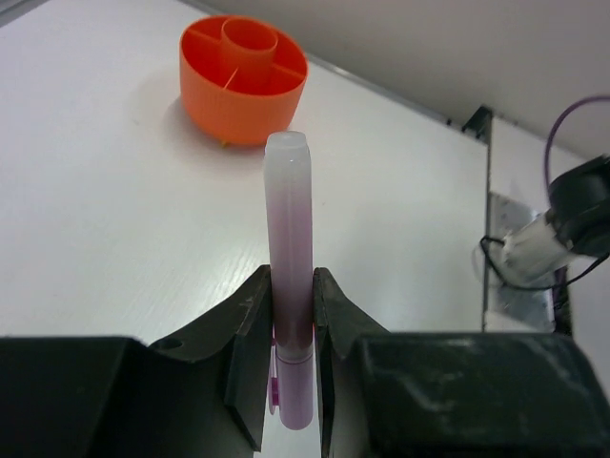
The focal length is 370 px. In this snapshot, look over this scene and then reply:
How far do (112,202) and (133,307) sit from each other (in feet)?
0.39

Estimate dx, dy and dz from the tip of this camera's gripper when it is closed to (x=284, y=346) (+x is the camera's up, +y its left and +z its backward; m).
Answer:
(-0.025, 0.003, 0.015)

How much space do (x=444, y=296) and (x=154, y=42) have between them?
0.52m

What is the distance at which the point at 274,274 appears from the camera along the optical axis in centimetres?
12.6

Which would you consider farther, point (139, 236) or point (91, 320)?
point (139, 236)

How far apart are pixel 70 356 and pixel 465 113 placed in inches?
30.39

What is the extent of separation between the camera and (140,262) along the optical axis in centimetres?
36.0

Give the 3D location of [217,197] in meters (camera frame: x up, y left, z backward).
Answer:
(0.041, 0.102, -0.424)

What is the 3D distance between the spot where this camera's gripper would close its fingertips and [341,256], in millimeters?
284

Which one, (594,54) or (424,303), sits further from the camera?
(594,54)

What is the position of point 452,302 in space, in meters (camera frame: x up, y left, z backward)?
(-0.082, -0.171, -0.440)

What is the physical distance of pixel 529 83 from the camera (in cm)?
62.4

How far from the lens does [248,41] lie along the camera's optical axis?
42.7 centimetres

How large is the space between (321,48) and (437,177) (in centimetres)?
33.3

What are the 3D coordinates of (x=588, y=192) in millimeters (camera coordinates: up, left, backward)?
(42, -288, -377)

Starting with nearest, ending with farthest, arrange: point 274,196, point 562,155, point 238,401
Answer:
1. point 238,401
2. point 274,196
3. point 562,155

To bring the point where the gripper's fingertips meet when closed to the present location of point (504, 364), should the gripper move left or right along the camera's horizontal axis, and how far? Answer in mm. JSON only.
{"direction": "right", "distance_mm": 23}

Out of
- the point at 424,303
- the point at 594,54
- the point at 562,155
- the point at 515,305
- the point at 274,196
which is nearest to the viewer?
the point at 274,196

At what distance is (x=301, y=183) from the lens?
111 millimetres

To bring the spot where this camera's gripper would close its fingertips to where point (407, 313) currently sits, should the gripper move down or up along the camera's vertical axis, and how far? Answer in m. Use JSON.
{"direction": "down", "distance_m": 0.072}

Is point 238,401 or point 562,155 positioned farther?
point 562,155

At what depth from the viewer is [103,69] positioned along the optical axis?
18.71 inches

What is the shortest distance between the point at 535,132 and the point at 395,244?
436 millimetres

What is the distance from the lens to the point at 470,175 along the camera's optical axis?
57.9cm

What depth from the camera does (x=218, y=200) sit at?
0.42 metres

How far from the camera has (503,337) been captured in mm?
34

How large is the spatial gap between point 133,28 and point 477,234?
0.57m
